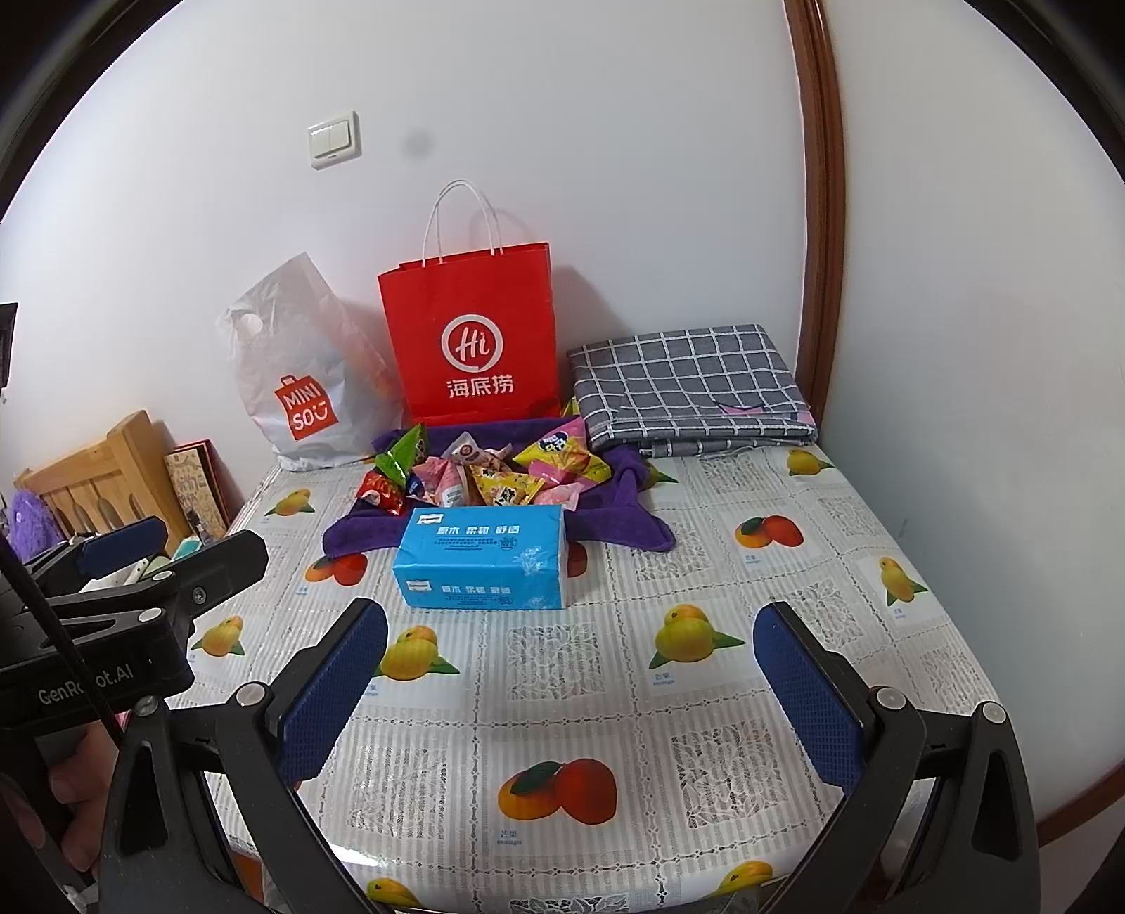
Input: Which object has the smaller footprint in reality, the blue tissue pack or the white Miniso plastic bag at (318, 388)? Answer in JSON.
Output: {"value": "blue tissue pack"}
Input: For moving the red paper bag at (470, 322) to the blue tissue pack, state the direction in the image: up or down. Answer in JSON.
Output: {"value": "down"}
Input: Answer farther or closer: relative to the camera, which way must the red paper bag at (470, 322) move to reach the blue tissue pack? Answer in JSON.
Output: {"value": "closer"}
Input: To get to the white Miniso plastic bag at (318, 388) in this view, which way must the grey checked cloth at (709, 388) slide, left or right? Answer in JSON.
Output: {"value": "left"}
